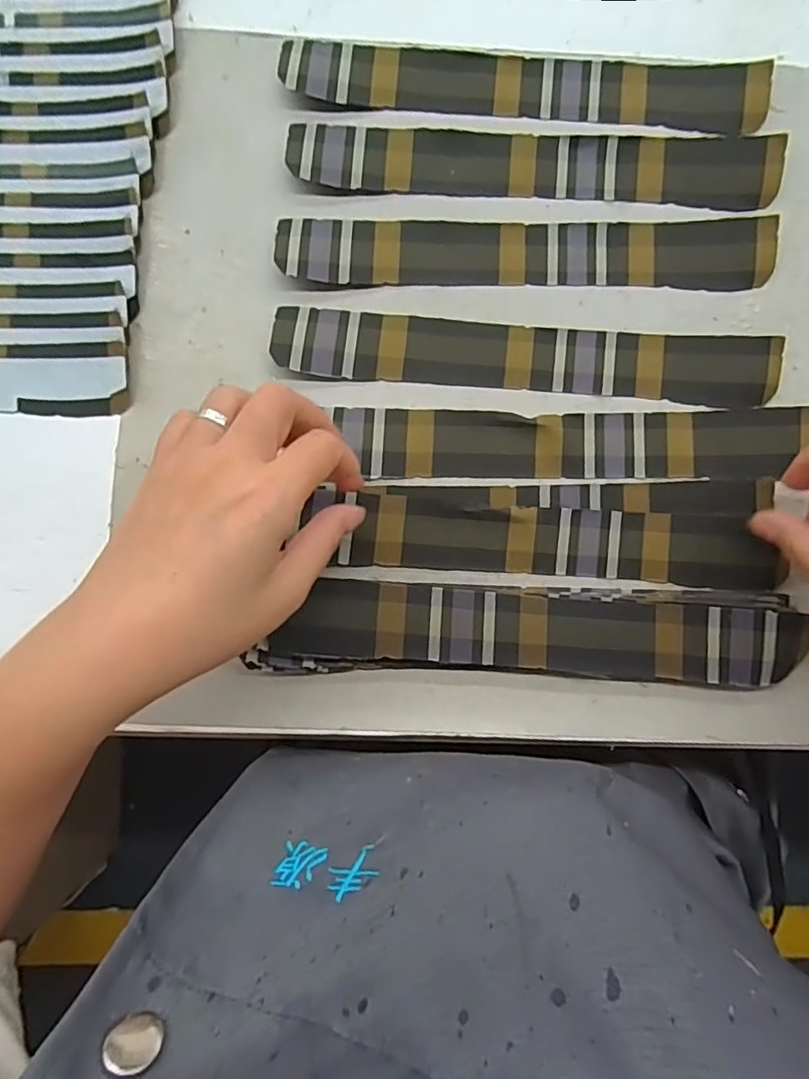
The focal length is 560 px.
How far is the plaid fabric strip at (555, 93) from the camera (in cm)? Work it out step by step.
Edge pixels: (276, 74), (768, 99)
True span ≈ 26.5 cm
Apparent span = √((768 − 276)² + (99 − 74)²) = 493 px
Distance = focal length × true span ÷ apparent span = 560 × 26.5 ÷ 493 = 30.1 cm
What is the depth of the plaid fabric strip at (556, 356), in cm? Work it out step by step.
Edge pixels: (269, 342), (781, 375)
True span ≈ 26.8 cm
Apparent span = √((781 − 269)² + (375 − 342)²) = 513 px
Distance = focal length × true span ÷ apparent span = 560 × 26.8 ÷ 513 = 29.3 cm
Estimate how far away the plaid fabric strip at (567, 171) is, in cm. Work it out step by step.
Edge pixels: (285, 162), (782, 171)
True span ≈ 26.4 cm
Apparent span = √((782 − 285)² + (171 − 162)²) = 497 px
Distance = focal length × true span ÷ apparent span = 560 × 26.4 ÷ 497 = 29.7 cm
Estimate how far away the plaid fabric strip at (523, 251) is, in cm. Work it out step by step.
Edge pixels: (274, 257), (776, 254)
True span ≈ 26.6 cm
Apparent span = √((776 − 274)² + (257 − 254)²) = 502 px
Distance = focal length × true span ÷ apparent span = 560 × 26.6 ÷ 502 = 29.7 cm
